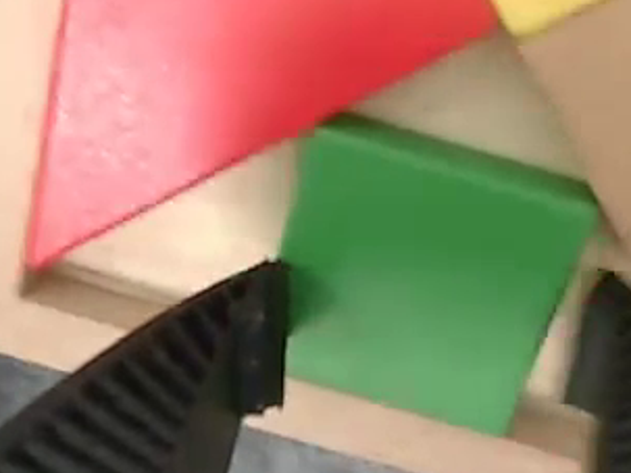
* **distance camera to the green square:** 134 mm
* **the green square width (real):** 40 mm
